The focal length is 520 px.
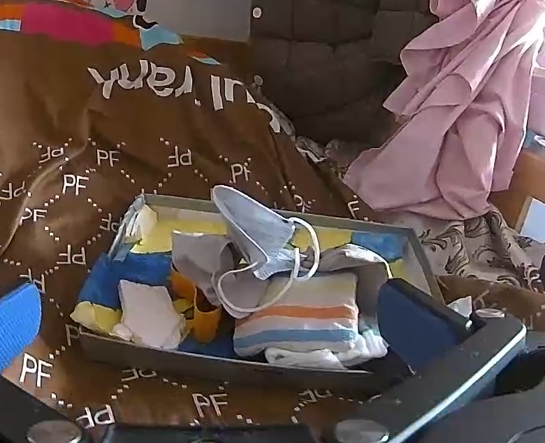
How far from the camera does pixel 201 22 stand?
1215 millimetres

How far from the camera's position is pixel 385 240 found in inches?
26.38

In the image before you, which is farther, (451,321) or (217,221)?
(217,221)

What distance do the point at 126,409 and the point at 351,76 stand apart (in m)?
0.683

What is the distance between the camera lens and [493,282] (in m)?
0.550

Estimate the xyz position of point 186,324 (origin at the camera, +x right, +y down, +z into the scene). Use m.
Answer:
(-0.084, 0.105, 0.515)

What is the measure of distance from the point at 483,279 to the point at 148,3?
967 mm

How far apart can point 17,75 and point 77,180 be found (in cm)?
19.3

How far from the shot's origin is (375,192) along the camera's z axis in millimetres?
727

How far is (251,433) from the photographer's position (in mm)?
66

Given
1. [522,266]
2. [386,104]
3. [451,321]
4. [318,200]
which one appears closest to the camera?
[451,321]

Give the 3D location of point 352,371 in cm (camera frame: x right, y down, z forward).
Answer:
(7.1, 13.1, 44.1)

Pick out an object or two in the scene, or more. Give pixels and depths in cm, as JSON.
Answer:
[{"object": "shallow tray", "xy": [419, 255], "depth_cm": 63.4}, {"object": "gray face mask", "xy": [259, 242], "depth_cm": 48.7}, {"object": "striped folded sock", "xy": [298, 319], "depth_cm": 46.0}]

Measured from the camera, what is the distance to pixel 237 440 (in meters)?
0.065

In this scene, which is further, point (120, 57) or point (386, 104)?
point (386, 104)

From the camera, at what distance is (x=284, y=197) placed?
718 mm

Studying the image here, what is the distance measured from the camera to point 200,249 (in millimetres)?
516

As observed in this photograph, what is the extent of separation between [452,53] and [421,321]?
0.712m
